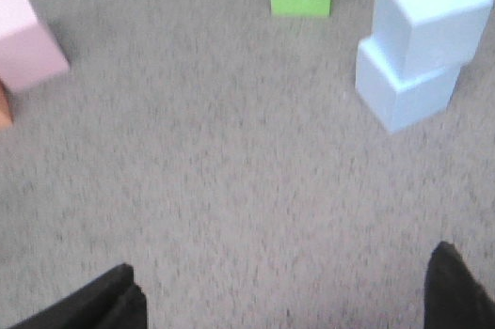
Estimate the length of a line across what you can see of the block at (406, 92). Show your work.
Actual span ~ 8.3 cm
Edges: (356, 76), (446, 106)
Apparent span = sqrt((446 - 356)**2 + (106 - 76)**2) = 95 px
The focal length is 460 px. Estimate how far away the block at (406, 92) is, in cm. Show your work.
Distance from the camera = focal length * actual span / apparent span = 460 * 8.3 / 95 = 40.2 cm
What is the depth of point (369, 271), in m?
0.350
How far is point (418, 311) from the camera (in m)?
0.334
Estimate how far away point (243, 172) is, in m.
0.397
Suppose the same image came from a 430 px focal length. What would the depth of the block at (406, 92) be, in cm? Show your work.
Distance from the camera = focal length * actual span / apparent span = 430 * 8.3 / 95 = 37.6 cm
